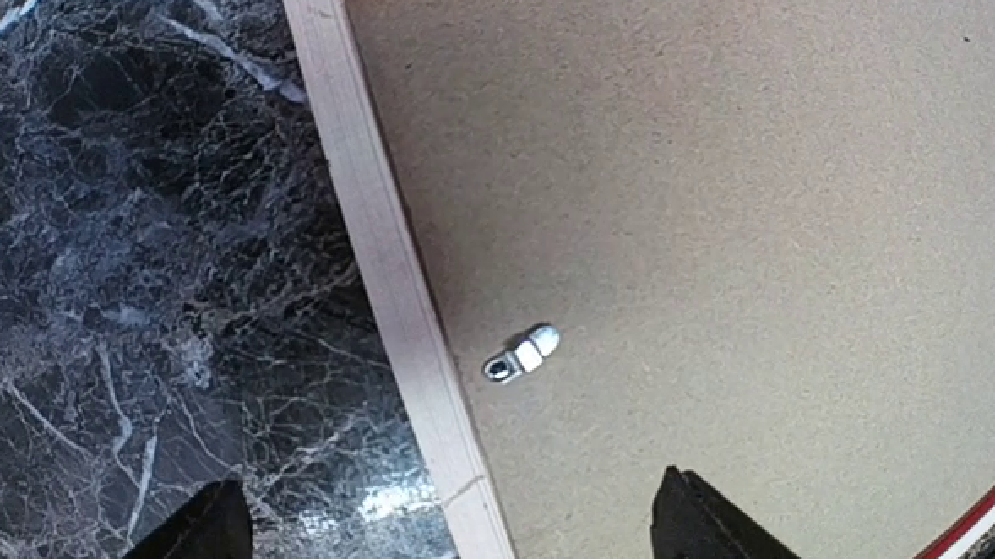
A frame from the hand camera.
How much farther forward along the approach axis is the small metal clip located at (519, 360) than the fingertips, in cm? -> 6.4
How much farther forward along the approach axis is the brown backing board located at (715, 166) than the fingertips, in cm? -> 9.1
With a tolerance of 1 cm, is the gripper pointed at the small metal clip located at (519, 360)? -> No.
